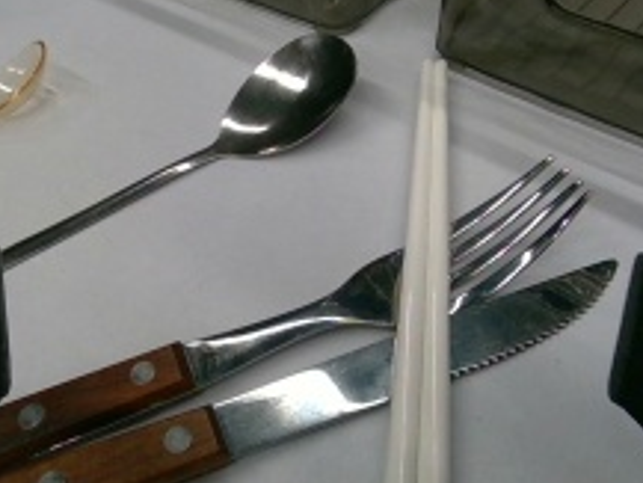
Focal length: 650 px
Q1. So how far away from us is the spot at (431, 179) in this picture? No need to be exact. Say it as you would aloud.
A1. nineteen centimetres

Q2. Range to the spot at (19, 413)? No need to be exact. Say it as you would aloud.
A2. fourteen centimetres

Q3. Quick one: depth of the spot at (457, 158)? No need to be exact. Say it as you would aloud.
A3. twenty centimetres

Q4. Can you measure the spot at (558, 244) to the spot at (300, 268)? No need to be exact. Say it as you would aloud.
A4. seven centimetres

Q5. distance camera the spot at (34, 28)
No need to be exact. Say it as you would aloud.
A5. twenty-six centimetres

